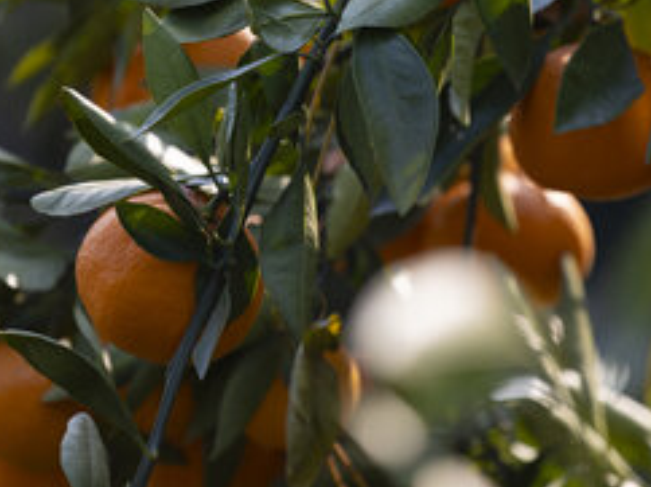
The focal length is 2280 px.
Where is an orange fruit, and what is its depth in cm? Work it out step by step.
Pixel: (143, 291)
Endpoints: (82, 248), (230, 351)
Size in pixels = √((230 - 82)² + (351 - 248)²) = 180 px
True size ≈ 6.5 cm
Distance from the camera = focal length · true size / size in pixels = 2280 · 6.5 / 180 = 82.3 cm
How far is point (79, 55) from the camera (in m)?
1.07
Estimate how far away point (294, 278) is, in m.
0.72
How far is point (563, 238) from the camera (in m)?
1.12
